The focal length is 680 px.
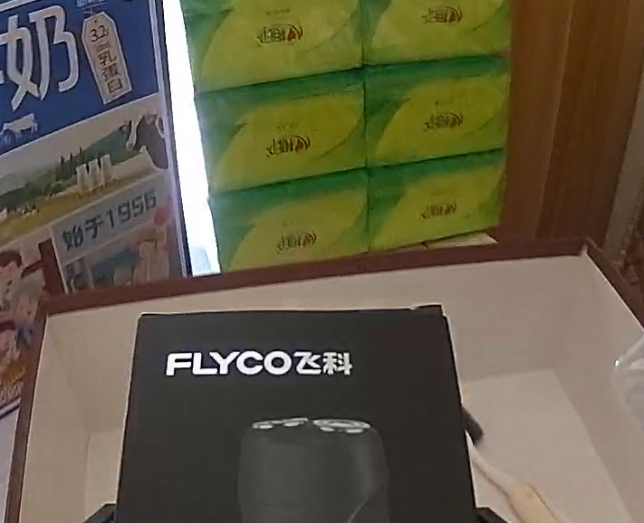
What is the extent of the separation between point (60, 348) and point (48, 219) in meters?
0.087

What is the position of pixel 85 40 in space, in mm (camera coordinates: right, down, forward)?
(-141, -138, 377)

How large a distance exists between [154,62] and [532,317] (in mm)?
303

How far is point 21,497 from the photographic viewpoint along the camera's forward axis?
263 millimetres

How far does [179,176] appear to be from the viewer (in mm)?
482

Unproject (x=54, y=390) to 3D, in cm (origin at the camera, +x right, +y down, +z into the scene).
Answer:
(-15.4, 7.1, 36.1)

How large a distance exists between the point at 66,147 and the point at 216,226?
161mm

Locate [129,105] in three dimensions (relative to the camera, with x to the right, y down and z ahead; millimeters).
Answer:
(-124, -104, 421)

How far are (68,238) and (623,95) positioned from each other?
80.7 centimetres

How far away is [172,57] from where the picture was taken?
1.577 ft

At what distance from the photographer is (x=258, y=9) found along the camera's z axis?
459 millimetres

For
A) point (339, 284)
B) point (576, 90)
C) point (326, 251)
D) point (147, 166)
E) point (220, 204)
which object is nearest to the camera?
point (339, 284)

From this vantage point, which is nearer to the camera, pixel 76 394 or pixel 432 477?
pixel 432 477

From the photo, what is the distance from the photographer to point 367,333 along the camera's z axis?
0.523 feet

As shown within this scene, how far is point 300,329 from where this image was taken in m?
0.158

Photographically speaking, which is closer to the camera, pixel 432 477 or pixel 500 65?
pixel 432 477

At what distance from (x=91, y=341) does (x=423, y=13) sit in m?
0.344

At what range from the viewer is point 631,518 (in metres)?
0.372

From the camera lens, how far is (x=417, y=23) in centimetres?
50.1

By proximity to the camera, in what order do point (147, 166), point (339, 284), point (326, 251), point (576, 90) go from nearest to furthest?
point (339, 284)
point (147, 166)
point (326, 251)
point (576, 90)

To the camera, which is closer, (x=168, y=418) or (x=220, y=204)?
(x=168, y=418)

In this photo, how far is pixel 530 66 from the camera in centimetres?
76.1

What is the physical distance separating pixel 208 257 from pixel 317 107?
6.04 inches
